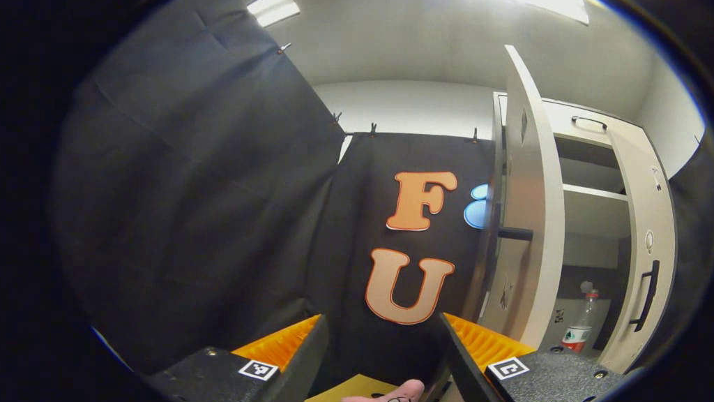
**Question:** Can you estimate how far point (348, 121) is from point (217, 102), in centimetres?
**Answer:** About 113.4 centimetres.

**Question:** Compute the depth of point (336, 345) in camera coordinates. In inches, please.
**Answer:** About 28.9 inches.

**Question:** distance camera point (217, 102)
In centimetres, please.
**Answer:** About 51.5 centimetres.

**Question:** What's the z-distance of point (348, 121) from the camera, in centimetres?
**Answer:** About 153.9 centimetres.

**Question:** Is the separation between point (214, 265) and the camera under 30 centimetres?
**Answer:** No.

